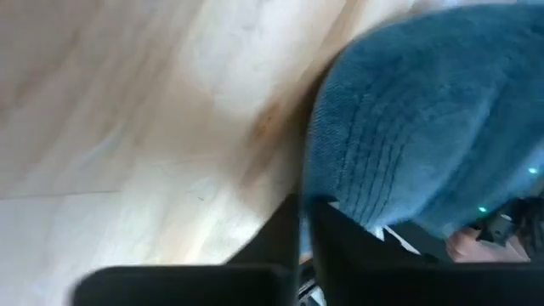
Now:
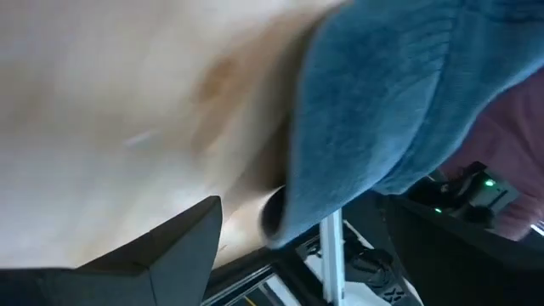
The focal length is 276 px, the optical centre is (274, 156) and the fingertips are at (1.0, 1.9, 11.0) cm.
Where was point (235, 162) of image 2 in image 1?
[280, 188]
